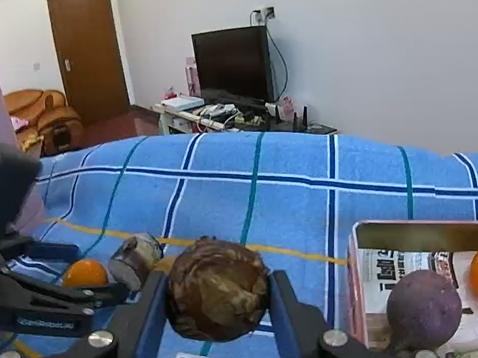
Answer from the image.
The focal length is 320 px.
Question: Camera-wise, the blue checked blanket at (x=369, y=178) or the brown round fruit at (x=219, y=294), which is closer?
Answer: brown round fruit

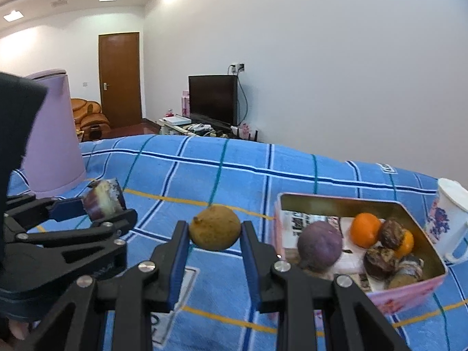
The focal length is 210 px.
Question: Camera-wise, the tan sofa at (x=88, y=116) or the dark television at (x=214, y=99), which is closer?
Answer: dark television

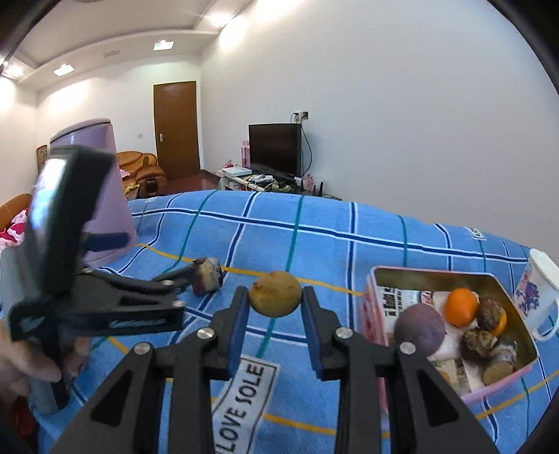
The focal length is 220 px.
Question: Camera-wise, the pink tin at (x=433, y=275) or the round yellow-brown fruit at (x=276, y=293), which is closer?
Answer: round yellow-brown fruit

